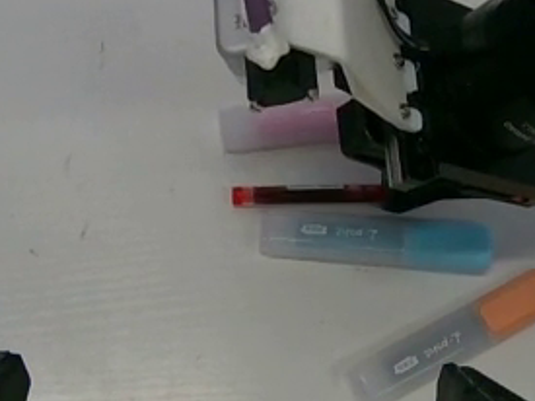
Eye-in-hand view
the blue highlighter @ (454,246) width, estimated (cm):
2.5
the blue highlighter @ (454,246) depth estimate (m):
0.384
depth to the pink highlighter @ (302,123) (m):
0.402
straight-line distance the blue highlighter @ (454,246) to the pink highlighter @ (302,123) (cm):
10.1
